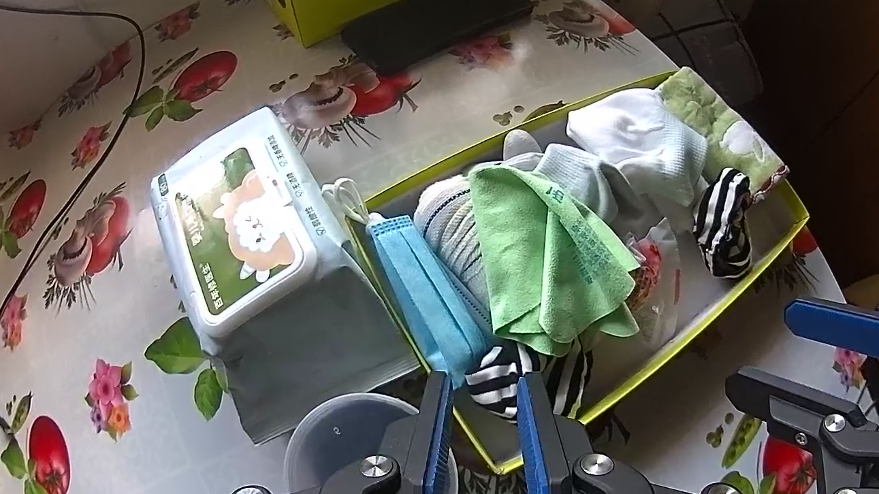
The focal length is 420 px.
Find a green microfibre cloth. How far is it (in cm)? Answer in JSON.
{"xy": [557, 266], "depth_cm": 18.2}
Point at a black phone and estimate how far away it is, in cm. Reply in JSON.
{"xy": [398, 35], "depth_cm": 29.6}
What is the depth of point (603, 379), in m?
0.219
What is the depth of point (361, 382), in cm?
18.9
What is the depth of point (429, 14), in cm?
30.8
